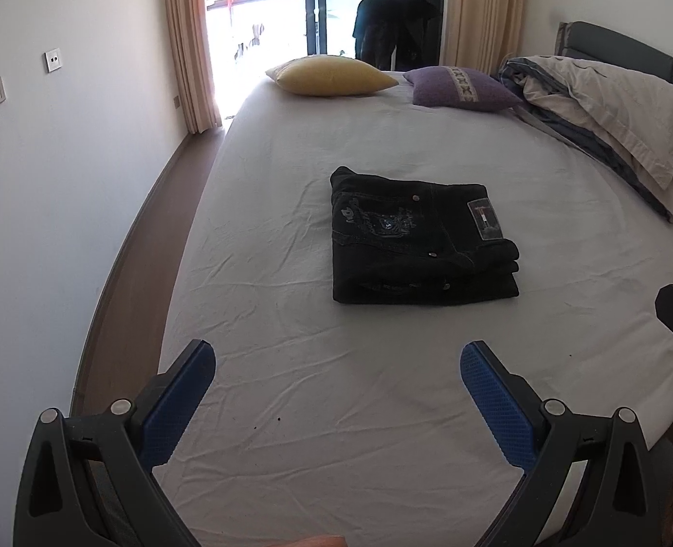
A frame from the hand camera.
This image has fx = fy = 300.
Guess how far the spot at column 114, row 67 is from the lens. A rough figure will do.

around 43 in

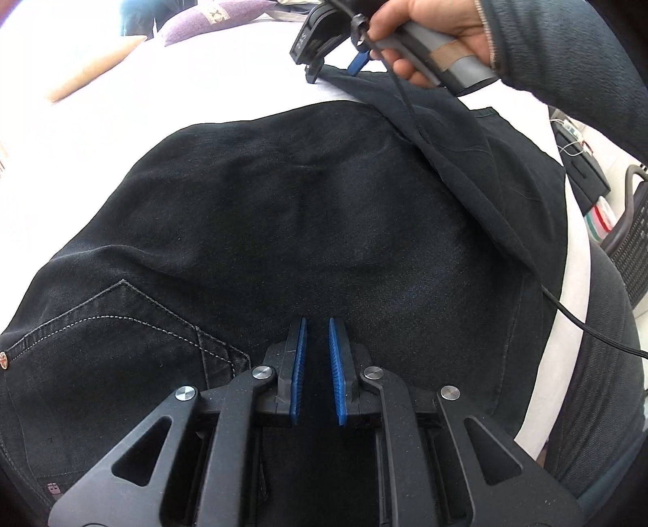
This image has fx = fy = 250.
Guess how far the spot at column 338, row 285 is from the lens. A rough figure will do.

around 5 in

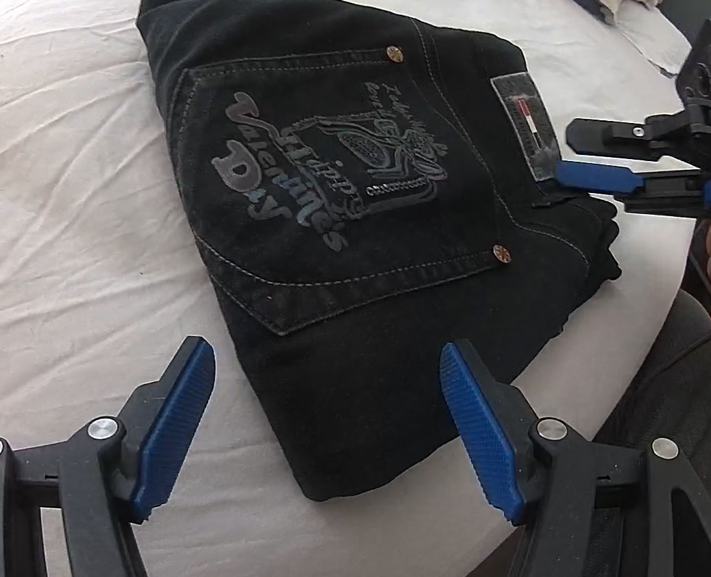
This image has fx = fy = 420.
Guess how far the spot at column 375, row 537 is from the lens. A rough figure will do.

around 7 in

